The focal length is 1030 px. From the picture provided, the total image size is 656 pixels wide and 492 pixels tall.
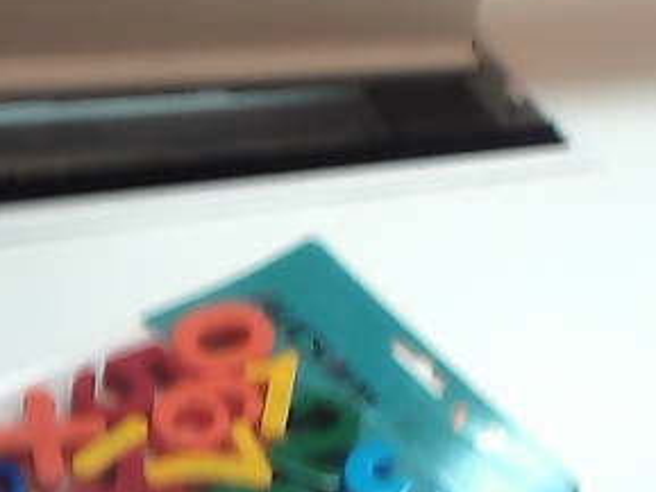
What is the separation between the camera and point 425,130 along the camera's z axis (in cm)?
44.6

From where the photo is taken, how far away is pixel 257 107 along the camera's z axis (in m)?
0.430

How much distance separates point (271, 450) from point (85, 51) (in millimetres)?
210

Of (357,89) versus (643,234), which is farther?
(357,89)

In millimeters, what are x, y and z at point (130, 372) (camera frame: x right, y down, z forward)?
(-56, 36, 299)

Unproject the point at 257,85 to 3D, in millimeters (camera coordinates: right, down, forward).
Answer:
(-30, -70, 445)

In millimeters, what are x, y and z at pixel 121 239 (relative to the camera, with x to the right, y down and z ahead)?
(-70, -2, 355)

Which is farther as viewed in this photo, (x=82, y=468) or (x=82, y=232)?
(x=82, y=232)

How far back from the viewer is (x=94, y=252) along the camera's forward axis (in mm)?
348

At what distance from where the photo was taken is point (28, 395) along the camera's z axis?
286 mm

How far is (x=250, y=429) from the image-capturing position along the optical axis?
0.295 meters

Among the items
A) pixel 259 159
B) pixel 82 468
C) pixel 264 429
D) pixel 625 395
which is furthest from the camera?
pixel 259 159

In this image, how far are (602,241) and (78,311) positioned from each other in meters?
0.209

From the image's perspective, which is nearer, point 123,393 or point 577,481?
point 123,393

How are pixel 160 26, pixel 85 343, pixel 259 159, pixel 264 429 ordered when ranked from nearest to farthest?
pixel 264 429
pixel 85 343
pixel 259 159
pixel 160 26

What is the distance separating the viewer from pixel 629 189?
446 millimetres

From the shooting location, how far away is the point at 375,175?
412 mm

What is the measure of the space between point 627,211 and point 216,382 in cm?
21.4

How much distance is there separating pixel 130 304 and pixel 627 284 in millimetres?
190

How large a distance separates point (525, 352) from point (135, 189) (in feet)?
0.495

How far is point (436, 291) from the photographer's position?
0.370 metres

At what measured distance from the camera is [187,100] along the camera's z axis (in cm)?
42.4

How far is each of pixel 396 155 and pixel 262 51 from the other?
84 mm
